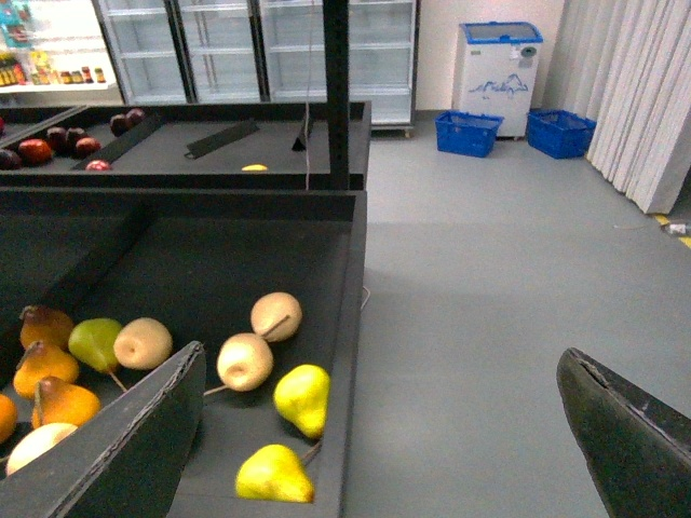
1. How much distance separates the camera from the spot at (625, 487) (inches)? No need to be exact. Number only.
3
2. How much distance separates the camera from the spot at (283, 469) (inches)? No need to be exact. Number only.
18
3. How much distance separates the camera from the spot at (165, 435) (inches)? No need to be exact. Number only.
3
